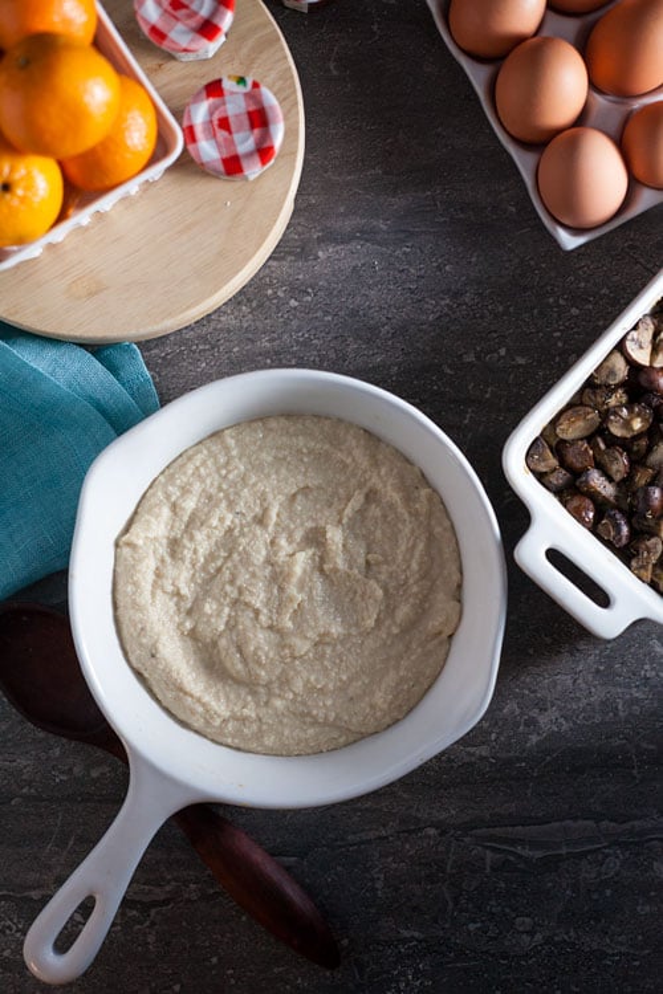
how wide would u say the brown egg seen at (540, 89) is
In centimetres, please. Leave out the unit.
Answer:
4.5
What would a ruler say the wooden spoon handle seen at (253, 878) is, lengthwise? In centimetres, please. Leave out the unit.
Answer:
16.6
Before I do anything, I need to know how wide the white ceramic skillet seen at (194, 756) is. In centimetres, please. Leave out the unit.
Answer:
20.1
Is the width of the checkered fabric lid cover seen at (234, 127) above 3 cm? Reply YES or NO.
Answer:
YES
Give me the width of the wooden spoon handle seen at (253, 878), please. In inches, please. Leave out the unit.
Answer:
1.1
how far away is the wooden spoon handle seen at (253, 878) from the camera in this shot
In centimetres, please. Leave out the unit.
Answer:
75.6
